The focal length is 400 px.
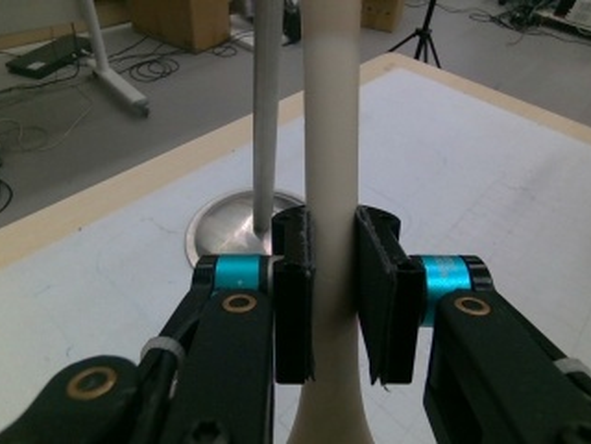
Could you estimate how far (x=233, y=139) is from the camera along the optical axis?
527 millimetres

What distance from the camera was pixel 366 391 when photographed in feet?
0.982

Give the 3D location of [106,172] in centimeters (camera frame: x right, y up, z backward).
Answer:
(-69.1, 17.9, -145.5)

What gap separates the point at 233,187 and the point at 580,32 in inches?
144.25

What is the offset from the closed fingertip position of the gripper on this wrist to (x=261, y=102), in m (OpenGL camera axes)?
(-0.034, 0.094, -0.178)

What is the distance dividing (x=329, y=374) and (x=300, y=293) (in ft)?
0.132

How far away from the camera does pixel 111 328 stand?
0.318 meters

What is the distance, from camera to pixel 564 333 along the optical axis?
0.348 metres

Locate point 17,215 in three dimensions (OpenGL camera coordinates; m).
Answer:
(-0.893, 0.021, -1.275)

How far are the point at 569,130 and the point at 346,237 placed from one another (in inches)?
27.66

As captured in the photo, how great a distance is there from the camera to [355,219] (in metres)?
0.102

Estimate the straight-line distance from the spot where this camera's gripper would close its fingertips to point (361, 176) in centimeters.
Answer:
38.4

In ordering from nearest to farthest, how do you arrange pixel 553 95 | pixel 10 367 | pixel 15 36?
pixel 10 367 < pixel 15 36 < pixel 553 95

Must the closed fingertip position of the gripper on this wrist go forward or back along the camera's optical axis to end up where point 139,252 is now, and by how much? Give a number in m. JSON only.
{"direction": "forward", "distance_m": 0.262}

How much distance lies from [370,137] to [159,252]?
32.0 centimetres

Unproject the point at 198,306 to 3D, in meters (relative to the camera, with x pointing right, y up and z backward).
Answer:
(-0.019, -0.016, -0.078)

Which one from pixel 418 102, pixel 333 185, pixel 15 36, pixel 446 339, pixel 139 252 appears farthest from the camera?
pixel 15 36

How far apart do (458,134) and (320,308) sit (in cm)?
54.5

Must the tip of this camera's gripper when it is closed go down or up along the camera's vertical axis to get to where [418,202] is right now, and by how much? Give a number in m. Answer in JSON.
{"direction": "up", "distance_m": 0.030}

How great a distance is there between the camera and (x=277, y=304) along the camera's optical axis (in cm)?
7.7

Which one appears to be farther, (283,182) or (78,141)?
(78,141)

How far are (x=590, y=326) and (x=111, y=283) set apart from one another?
42.5cm

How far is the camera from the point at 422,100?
64.1 centimetres

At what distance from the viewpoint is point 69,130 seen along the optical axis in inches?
63.94

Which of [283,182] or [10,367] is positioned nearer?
[10,367]

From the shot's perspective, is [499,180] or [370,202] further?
[499,180]

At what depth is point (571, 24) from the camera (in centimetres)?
299.5
